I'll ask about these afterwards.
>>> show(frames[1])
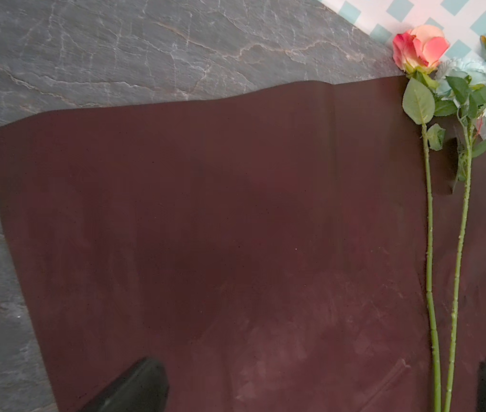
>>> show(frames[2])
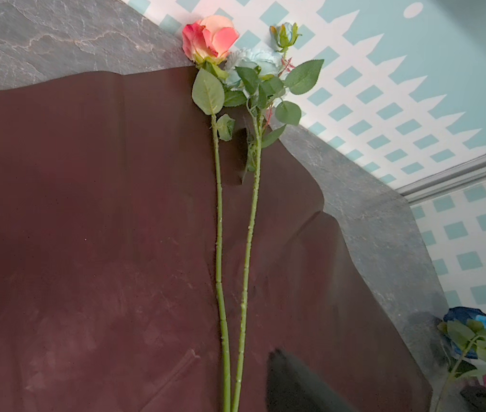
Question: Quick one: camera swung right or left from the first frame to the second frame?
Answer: Right

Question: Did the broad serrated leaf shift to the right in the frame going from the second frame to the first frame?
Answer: Yes

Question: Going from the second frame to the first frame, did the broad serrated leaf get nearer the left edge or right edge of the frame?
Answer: Right edge

